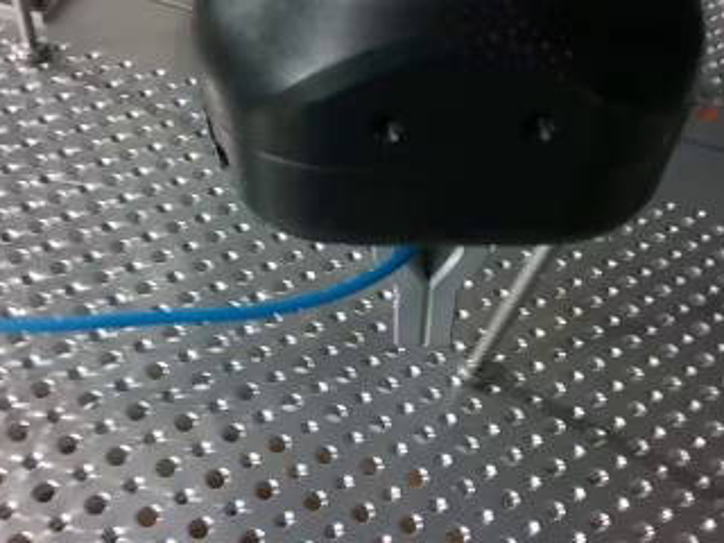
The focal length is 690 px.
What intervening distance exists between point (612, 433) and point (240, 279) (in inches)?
7.51

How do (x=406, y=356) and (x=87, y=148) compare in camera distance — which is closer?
(x=406, y=356)

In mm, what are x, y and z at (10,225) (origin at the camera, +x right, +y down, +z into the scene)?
(-168, -22, 333)

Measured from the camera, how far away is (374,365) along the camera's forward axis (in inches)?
12.70

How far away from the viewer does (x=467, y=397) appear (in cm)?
31.6

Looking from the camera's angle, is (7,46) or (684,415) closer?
(684,415)

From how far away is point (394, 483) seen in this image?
28.6cm

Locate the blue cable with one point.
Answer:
(121, 317)

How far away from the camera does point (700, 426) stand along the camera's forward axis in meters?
0.33

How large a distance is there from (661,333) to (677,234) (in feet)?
0.26

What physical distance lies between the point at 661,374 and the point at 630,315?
0.122 feet

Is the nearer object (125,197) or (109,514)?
(109,514)

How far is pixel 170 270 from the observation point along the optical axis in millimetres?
332

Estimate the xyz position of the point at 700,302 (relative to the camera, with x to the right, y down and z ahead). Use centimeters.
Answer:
(18.7, 1.7, 38.0)

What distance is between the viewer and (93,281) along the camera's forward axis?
12.65 inches

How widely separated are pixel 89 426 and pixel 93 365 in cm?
2.8

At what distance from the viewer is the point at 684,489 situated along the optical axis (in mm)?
306

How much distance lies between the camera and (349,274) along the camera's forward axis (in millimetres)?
349
